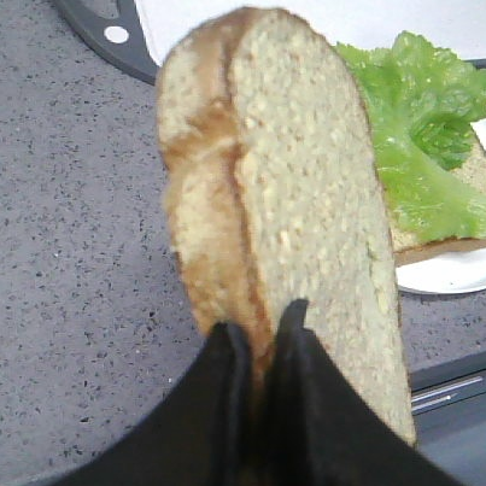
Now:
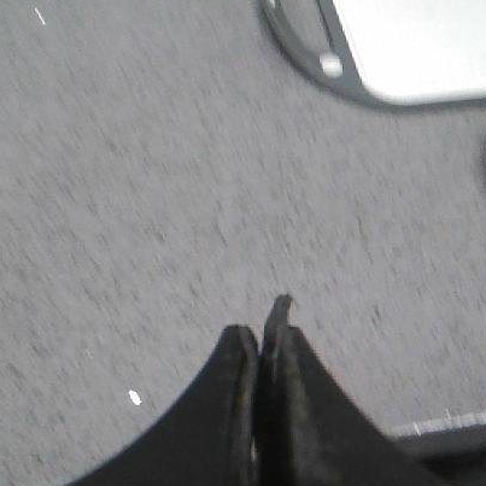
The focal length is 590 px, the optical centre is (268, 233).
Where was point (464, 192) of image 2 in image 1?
hidden
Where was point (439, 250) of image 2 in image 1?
hidden
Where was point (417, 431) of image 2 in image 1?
hidden
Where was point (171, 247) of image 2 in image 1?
out of view
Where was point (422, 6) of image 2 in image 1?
out of view
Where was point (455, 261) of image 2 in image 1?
hidden
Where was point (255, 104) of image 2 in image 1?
[25, 77]
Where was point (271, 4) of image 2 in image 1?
out of view
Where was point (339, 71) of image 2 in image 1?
[125, 43]
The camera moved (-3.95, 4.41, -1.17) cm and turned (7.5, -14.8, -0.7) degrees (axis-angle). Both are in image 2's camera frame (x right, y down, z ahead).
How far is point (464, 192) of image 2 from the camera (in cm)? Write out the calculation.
Same point in image 1: hidden, so can't triangulate
Depth by eye ~ 36.5 cm
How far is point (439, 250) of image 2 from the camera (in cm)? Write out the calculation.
Same point in image 1: hidden, so can't triangulate
Depth by eye ~ 33.7 cm
